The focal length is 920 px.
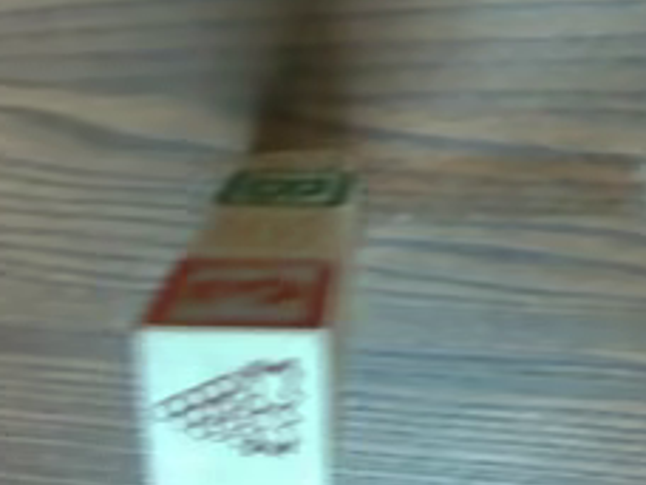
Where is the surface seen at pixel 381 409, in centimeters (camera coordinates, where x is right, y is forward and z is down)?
(1.8, 28.0, 5.0)

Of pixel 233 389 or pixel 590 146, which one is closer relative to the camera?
pixel 233 389

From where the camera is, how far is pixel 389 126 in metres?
0.250

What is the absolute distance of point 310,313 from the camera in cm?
14.8

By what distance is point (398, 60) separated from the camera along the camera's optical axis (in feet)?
0.798

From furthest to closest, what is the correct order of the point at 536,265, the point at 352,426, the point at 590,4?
the point at 352,426, the point at 536,265, the point at 590,4

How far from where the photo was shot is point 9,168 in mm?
265

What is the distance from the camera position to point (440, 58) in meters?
0.242

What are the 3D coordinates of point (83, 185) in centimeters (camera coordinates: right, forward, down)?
(-6.8, 26.4, -1.6)

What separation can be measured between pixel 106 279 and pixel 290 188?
88mm

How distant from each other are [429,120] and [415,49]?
0.020 m

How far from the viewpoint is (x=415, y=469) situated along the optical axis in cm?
28.6

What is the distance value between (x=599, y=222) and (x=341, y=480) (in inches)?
4.42

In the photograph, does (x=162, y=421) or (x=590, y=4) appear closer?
(x=162, y=421)

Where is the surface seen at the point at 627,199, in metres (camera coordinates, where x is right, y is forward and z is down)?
(0.084, 0.250, -0.012)

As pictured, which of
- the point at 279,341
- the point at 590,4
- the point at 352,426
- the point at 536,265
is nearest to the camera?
the point at 279,341

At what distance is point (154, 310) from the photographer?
15.1 cm

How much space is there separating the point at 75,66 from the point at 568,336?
0.159 meters

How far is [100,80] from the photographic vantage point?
0.253 meters

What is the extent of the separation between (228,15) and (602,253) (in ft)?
0.401

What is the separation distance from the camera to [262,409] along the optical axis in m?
0.147

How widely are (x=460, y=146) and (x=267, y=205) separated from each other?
0.073 m
